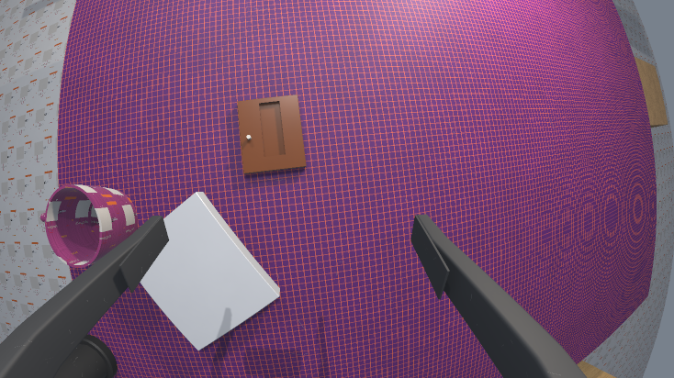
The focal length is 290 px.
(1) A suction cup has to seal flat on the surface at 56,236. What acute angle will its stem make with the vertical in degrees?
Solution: 89
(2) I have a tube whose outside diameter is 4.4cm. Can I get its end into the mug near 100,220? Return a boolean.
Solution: true
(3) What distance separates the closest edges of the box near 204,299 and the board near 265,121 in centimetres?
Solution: 5.9
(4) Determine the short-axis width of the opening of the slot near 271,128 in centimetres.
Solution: 2.7
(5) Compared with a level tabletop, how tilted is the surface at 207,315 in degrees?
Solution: 0
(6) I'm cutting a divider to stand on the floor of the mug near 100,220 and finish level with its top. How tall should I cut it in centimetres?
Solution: 9.4
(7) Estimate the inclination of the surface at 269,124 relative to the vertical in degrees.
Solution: 90
